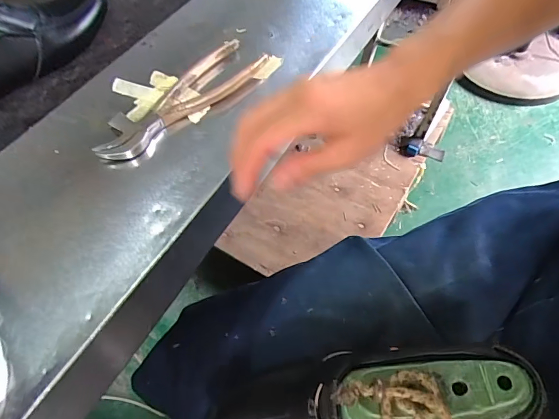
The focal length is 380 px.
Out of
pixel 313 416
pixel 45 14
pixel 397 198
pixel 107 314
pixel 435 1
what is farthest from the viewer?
pixel 435 1

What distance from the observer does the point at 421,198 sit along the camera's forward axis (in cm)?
116.3

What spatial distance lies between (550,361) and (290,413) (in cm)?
21.6

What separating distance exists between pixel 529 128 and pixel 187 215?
4.582ft

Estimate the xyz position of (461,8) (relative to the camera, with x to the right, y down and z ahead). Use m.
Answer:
(0.152, -0.168, 0.319)

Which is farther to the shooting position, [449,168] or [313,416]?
[449,168]

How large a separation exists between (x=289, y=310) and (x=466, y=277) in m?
0.177

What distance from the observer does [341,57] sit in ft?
1.548

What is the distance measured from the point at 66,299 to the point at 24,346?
0.041 m

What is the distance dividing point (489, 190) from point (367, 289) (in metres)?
0.998

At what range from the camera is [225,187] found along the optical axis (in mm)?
346

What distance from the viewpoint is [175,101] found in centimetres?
40.6

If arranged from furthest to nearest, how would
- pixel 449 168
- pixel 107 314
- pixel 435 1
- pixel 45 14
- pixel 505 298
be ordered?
pixel 435 1, pixel 449 168, pixel 45 14, pixel 505 298, pixel 107 314

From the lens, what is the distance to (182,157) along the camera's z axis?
0.371 metres

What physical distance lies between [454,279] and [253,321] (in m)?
0.205

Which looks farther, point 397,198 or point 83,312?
point 397,198

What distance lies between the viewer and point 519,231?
37.8 centimetres

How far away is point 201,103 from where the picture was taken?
0.390m

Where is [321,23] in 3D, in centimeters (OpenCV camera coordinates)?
(5.1, -23.0, 47.3)

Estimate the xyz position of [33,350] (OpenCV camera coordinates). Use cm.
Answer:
(-18.0, 10.3, 28.0)

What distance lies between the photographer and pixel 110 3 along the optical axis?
608 millimetres

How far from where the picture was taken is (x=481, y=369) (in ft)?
0.760

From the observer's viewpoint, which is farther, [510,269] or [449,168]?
[449,168]
